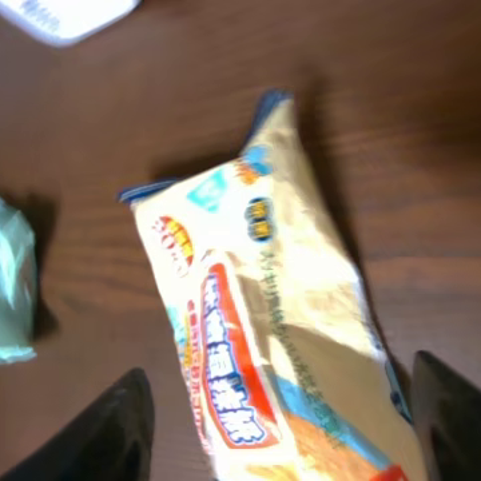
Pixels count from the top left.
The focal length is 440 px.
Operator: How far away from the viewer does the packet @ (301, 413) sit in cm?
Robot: 18
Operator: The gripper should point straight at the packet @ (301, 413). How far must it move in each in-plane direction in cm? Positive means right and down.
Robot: 1, 7
